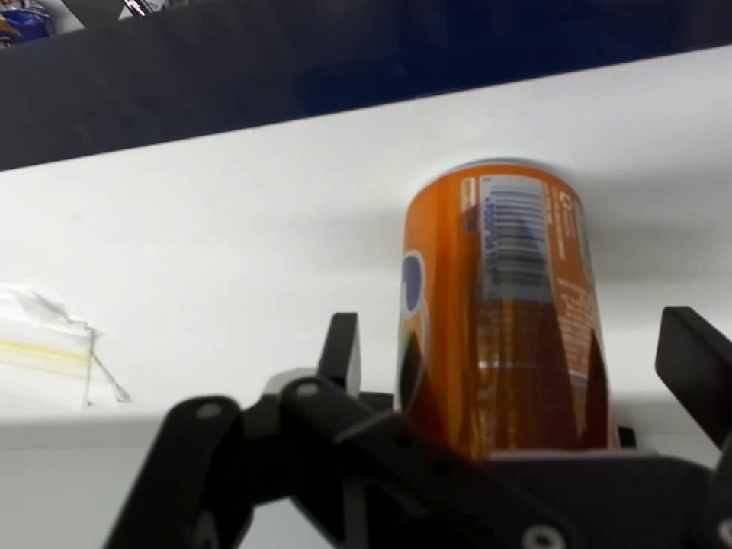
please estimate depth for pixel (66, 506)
Looks like 48.1 centimetres.
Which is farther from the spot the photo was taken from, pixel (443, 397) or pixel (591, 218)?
Pixel (591, 218) is further away.
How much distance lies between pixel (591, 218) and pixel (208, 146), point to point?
~12.3 centimetres
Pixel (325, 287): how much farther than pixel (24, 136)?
The gap is 3.9 centimetres.
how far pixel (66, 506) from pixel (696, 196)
Straight line: 51.8 centimetres.
